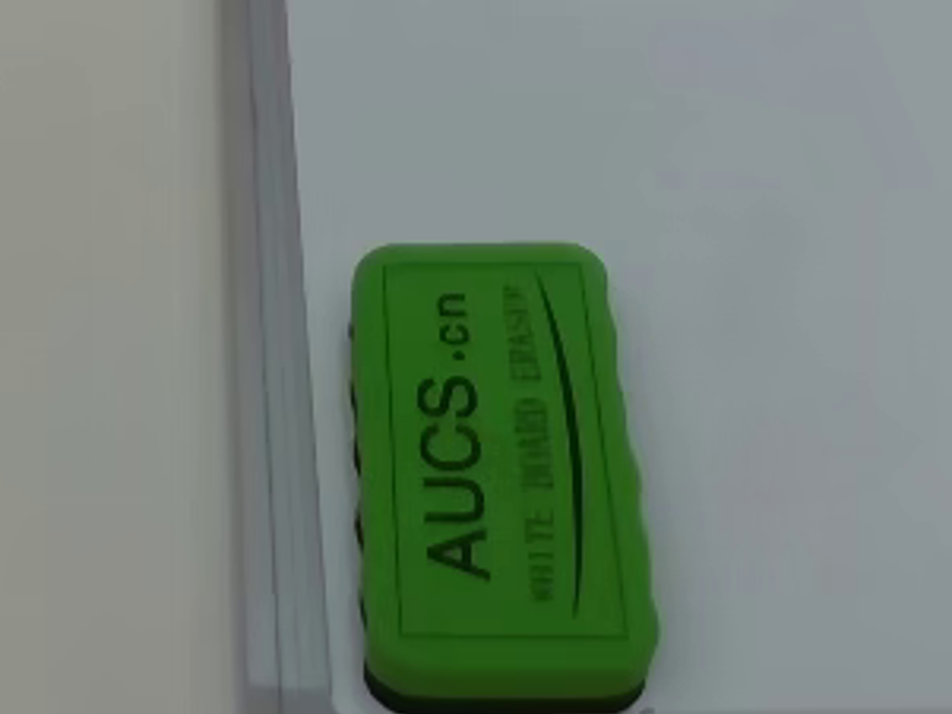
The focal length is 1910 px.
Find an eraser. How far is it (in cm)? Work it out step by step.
Pixel: (501, 478)
Opposite edges: (359, 485), (637, 473)
Span in the image = √((637 - 359)² + (485 - 473)²) = 278 px
Real span ≈ 5.3 cm
Depth = focal length · real span / span in the image = 1910 · 5.3 / 278 = 36.4 cm
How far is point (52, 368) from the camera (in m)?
0.412
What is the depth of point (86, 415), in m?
0.404
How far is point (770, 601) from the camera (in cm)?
38.1
